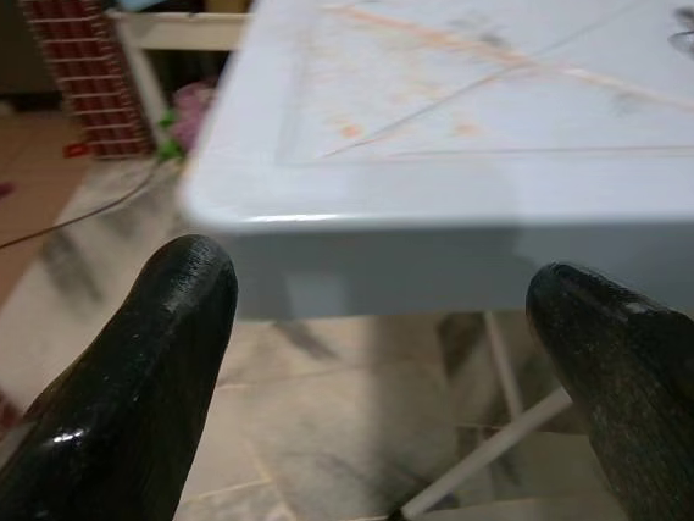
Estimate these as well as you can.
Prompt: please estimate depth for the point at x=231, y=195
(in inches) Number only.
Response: 6

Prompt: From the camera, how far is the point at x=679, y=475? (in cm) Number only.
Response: 6

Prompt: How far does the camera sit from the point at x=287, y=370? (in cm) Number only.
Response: 96

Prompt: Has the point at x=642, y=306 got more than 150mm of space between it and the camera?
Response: No

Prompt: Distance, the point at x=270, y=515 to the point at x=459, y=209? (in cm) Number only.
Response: 79

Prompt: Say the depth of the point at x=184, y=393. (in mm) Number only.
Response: 72

